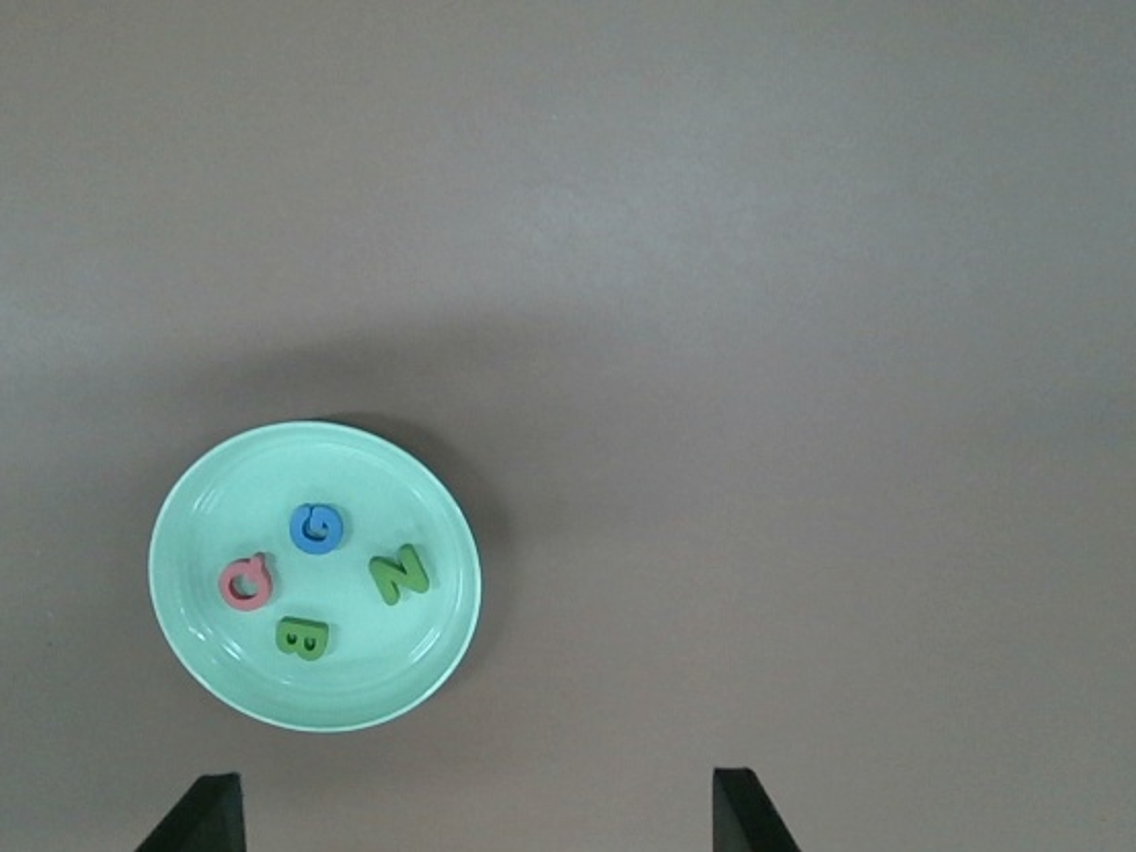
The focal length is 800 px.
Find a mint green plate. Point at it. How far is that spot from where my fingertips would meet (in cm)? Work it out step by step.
Where the fingertips would meet: pixel (478, 785), depth ≈ 16.4 cm
Mint green plate: pixel (387, 657), depth ≈ 50.7 cm
Forward = object depth − fingertip depth = 50.7 − 16.4 = 34.3 cm
Right of the fingertips ≈ -8.1 cm
Down from the fingertips ≈ 4.4 cm
Straight-line distance = √(forward² + right² + down²) = √(34.3² + (-8.1)² + 4.4²) = 35.5 cm
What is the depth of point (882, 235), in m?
0.452
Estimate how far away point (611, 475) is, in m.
0.486
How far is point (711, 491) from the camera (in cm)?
48.9
